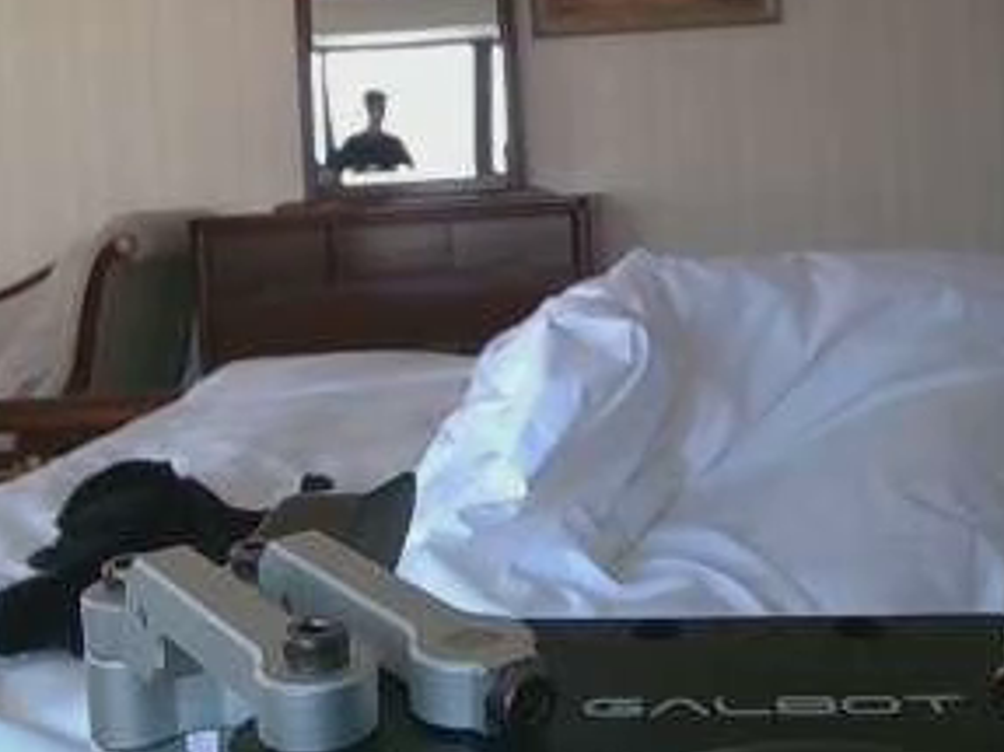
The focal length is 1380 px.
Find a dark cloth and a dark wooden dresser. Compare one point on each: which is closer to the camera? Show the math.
Dark cloth: at (365, 148), depth ≈ 437.0 cm
Dark wooden dresser: at (383, 271), depth ≈ 393.4 cm
Depths: 393.4 < 437.0
Closer to the camera: dark wooden dresser
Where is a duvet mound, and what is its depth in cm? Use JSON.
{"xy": [739, 435], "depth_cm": 113.0}
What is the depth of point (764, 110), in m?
4.394
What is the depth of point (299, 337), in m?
3.931
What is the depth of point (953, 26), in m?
4.385
